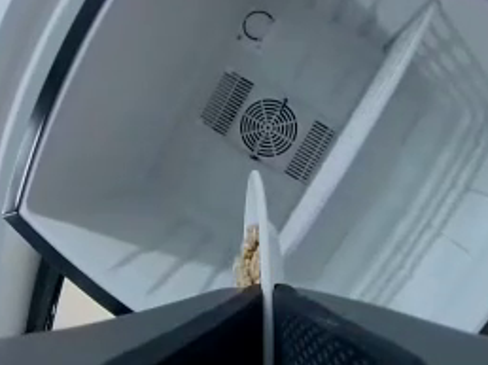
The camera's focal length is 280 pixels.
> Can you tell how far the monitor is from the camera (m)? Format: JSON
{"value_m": null}
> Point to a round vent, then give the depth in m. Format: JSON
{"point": [269, 125], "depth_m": 0.405}
